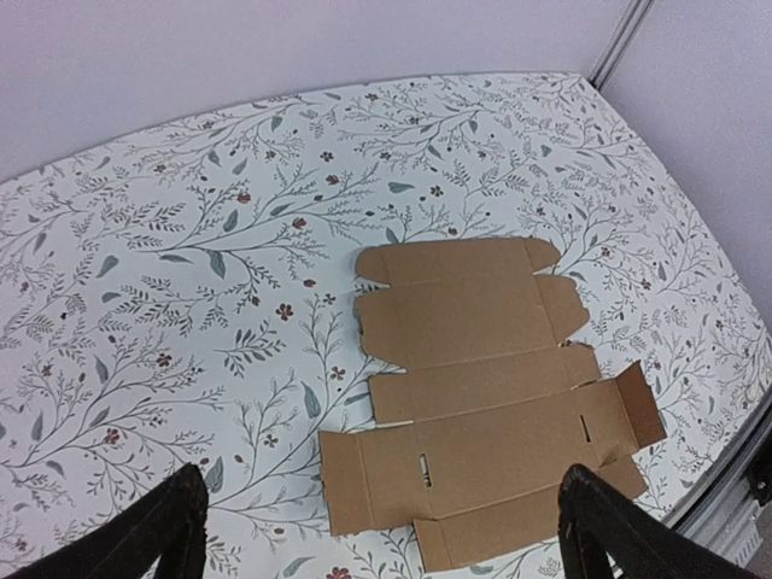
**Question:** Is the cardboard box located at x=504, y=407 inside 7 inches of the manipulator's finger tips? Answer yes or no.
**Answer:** no

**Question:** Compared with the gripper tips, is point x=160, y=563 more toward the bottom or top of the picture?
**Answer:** bottom

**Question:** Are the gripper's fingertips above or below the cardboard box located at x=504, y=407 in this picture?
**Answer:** below

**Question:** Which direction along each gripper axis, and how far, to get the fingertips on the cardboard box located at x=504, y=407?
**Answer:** right 4.6 inches, down 7.1 inches, forward 9.0 inches

